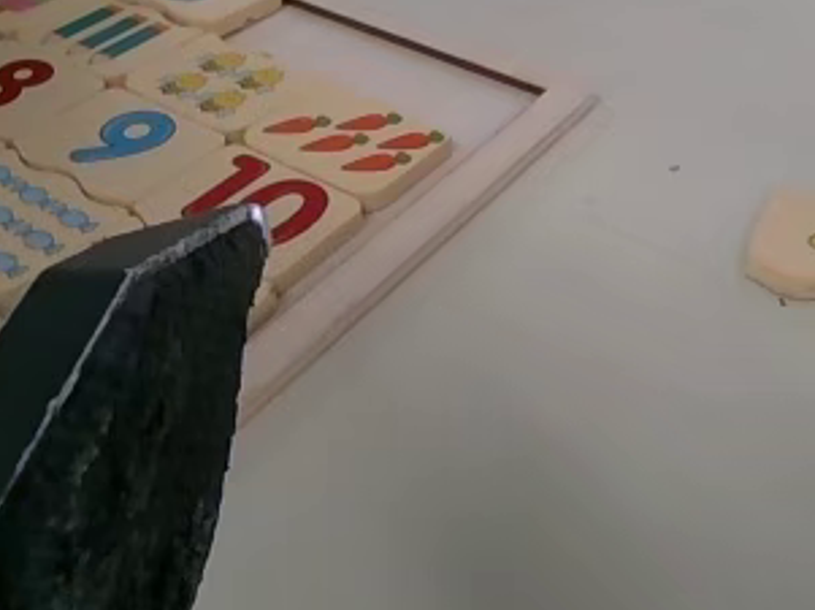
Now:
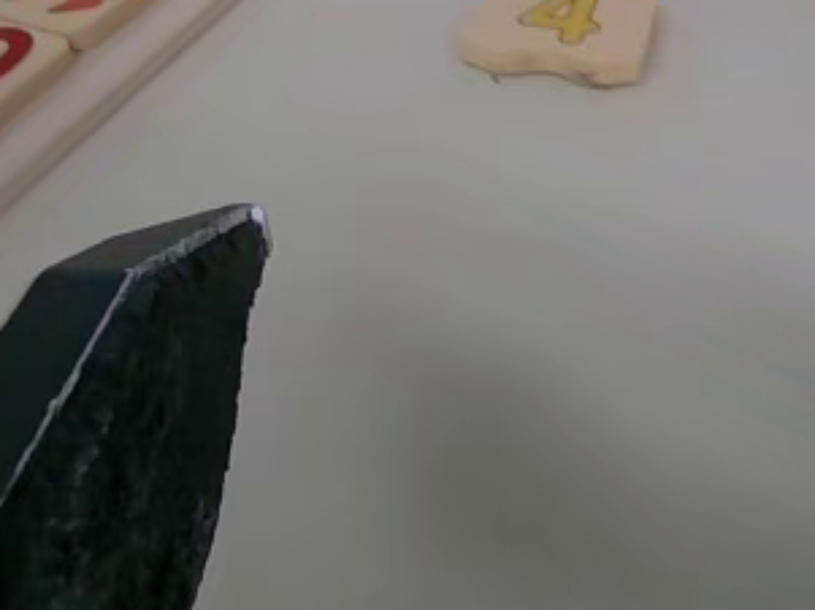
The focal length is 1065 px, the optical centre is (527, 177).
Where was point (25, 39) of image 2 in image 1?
[320, 195]
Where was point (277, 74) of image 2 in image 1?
[561, 265]
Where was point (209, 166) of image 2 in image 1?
[496, 360]
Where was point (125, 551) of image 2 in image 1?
on the gripper
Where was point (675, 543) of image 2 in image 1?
out of view
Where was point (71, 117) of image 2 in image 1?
[362, 286]
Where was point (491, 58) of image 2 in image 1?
[781, 280]
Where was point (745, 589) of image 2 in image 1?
out of view
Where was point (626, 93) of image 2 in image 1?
out of view
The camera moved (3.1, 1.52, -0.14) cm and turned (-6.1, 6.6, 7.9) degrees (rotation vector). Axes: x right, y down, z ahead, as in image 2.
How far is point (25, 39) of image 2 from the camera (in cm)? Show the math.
Same point in image 1: (320, 195)
Lens distortion: small
Corrected for the turn = (320, 195) rotated by (6.1, -6.6, -7.9) degrees = (185, 118)
Parallax in x = 185 - 25 = 160 px
Pixels from centre = 185 - 527 = -342 px
Depth = (focal length · move right - pixels from centre · move ahead) / parallax = (1065 · 3.1 - (-342) · (-0.14)) / 160 = (3301.5 - 47.88) / 160 = 3253.62 / 160 = 20.3 cm
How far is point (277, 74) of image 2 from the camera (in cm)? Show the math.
Same point in image 1: (561, 265)
Lens distortion: small
Corrected for the turn = (561, 265) rotated by (6.1, -6.6, -7.9) degrees = (442, 155)
Parallax in x = 442 - 277 = 165 px
Pixels from centre = 442 - 527 = -85 px
Depth = (focal length · move right - pixels from centre · move ahead) / parallax = (1065 · 3.1 - (-85) · (-0.14)) / 165 = (3301.5 - 11.9) / 165 = 3289.6 / 165 = 19.9 cm
